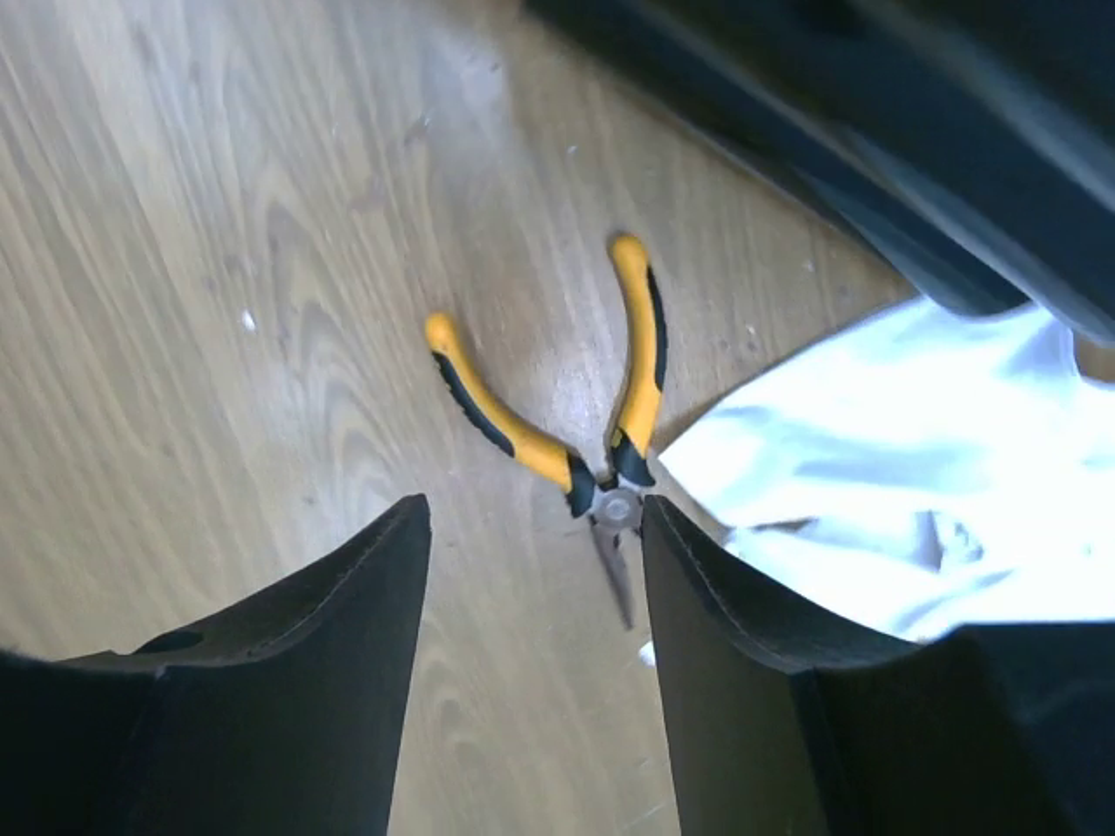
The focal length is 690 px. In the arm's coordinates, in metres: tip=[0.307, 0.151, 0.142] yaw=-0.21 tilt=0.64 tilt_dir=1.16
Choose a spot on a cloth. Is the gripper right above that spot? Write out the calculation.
Cloth: pixel (915, 471)
Spot straight below the gripper: (500, 399)
Gap right in the image ~ 0.168 m
Gap up in the image ~ -0.035 m
Image right, in the arm's axes = (cos(yaw), sin(yaw)) = (cos(-0.21), sin(-0.21)) = (0.978, -0.208)
Image up, in the arm's axes = (-sin(yaw), cos(yaw)) = (0.208, 0.978)
Move = gap right * image right + gap up * image up = 0.168 * (0.978, -0.208) + (-0.035) * (0.208, 0.978) = (0.157, -0.069) m
Target = tip + move = (0.307, 0.151) + (0.157, -0.069) = (0.464, 0.082) m
Length of the move = sqrt(0.157**2 + (-0.069)**2) = 0.171 m
Lined up (within 0.02 m)? 0.171 >= 0.02, so no
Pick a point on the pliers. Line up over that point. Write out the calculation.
Pliers: pixel (610, 500)
Spot straight below the gripper: (500, 399)
Gap right in the image ~ 0.043 m
Gap up in the image ~ -0.043 m
Image right, in the arm's axes = (cos(yaw), sin(yaw)) = (cos(-0.21), sin(-0.21)) = (0.978, -0.208)
Image up, in the arm's axes = (-sin(yaw), cos(yaw)) = (0.208, 0.978)
Move = gap right * image right + gap up * image up = 0.043 * (0.978, -0.208) + (-0.043) * (0.208, 0.978) = (0.033, -0.051) m
Target = tip + move = (0.307, 0.151) + (0.033, -0.051) = (0.340, 0.100) m
Length of the move = sqrt(0.033**2 + (-0.051)**2) = 0.061 m
Lined up already (within 0.02 m)? 0.061 >= 0.02, so no
